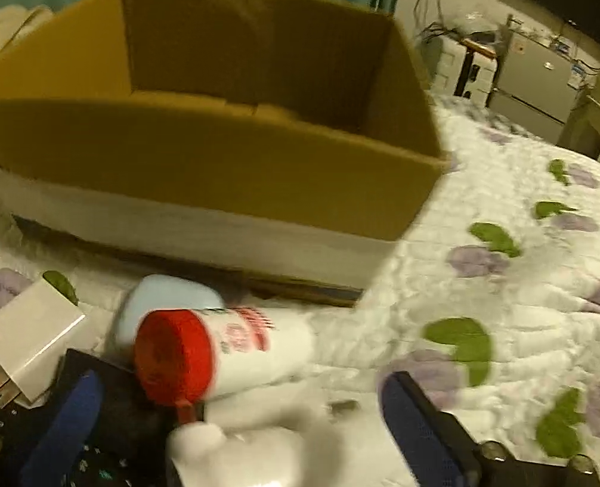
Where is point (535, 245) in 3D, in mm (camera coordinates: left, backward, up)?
(-178, -236, 2)

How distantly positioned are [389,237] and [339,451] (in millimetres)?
87

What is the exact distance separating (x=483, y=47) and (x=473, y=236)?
4.915ft

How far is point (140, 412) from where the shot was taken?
5.06 inches

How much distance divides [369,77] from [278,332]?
21.8cm

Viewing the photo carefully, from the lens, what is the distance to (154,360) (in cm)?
12.0

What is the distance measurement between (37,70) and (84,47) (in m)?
0.055

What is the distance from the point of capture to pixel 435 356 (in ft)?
0.568

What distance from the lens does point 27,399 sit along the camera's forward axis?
0.426 feet

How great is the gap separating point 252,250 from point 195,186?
4.2 centimetres

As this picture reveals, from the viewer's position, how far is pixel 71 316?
0.150 metres

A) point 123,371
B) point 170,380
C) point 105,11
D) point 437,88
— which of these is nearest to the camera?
point 170,380

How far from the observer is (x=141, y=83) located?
286mm

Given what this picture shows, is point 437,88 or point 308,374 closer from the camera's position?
point 308,374

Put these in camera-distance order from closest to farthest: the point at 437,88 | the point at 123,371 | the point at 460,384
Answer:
the point at 123,371 → the point at 460,384 → the point at 437,88

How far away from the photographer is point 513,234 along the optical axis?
0.254 m

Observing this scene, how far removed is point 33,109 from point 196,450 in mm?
139

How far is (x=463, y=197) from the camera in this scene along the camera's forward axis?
0.918 feet

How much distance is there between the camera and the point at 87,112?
0.362ft

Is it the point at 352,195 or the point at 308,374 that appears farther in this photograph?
the point at 308,374

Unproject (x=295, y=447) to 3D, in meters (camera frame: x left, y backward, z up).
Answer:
(0.000, -0.111, -0.068)

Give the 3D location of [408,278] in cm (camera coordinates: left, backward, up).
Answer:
(-6.9, -22.7, -2.1)

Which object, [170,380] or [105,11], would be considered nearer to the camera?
[170,380]
